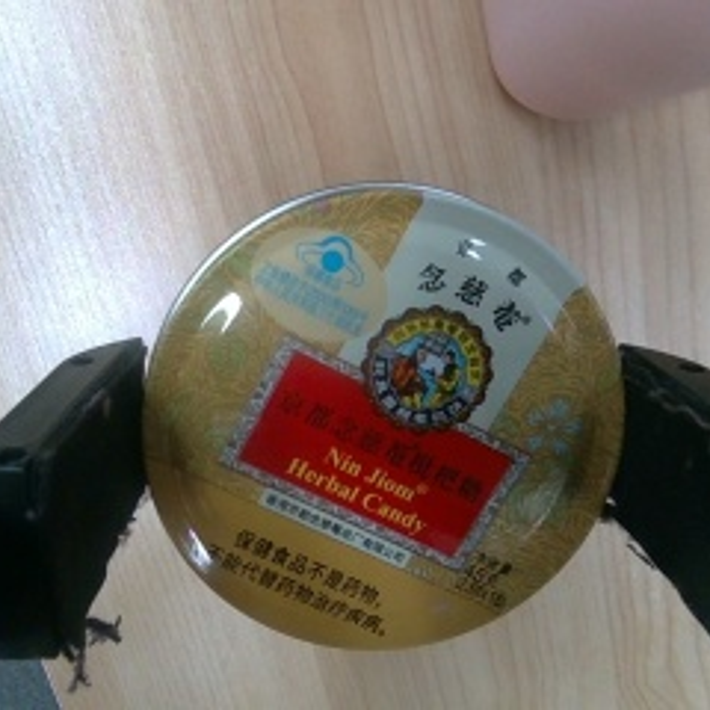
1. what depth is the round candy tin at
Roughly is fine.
~83 mm
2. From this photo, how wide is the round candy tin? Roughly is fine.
~64 mm
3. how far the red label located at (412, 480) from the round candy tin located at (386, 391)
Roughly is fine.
~13 mm
